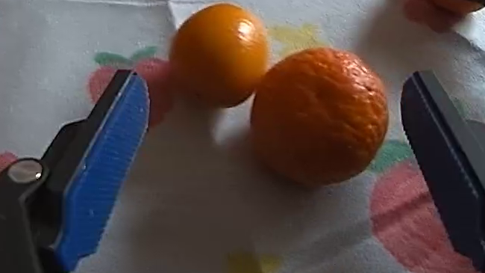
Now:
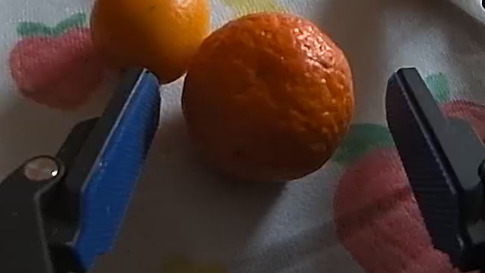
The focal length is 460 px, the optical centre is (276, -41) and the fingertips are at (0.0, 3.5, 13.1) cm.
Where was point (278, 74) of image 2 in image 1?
[333, 96]
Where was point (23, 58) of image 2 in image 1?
[102, 84]
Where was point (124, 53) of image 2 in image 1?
[202, 80]
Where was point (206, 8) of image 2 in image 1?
[266, 44]
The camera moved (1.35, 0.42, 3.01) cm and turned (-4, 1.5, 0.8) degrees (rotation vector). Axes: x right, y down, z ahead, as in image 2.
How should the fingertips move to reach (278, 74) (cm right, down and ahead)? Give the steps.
Match in image 1: (333, 96)
Lens distortion: small
Corrected for the turn = (333, 96) rotated by (4, -1.5, -0.8) degrees = (322, 61)
Shift in x = 322 - 278 = 44 px
Pixels from centre = 322 - 276 = 46 px
Depth = (focal length × move right - pixels from centre × move ahead) / shift = (460 × 1.35 - 46 × 3.01) / 44 = (621 - 138.46) / 44 = 482.54 / 44 = 11.0 cm
Right of the camera = (x - centre x) × depth / focal length = (278 - 276) × 11.0 / 460 = 0.0 cm
Down from the camera = (y - centre y) × depth / focal length = (74 - (-41)) × 11.0 / 460 = 2.8 cm
Offset = (right, down, depth) - fingertips = (0.0, 2.8, 11.0) - (0.0, 3.5, 13.1) = (0.0, -0.7, -2.1) cm
Between the fingers? maybe
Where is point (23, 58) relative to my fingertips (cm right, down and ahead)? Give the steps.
Match in image 1: (102, 84)
Lens distortion: too large to triangulate
Depth ≈ 13.3 cm
Right of the camera ≈ -8.4 cm
Down from the camera ≈ 3.3 cm
Offset = (right, down, depth) - fingertips = (-8.4, 3.3, 13.3) - (0.0, 3.5, 13.1) = (-8.4, -0.2, 0.2) cm
Between the fingers? no
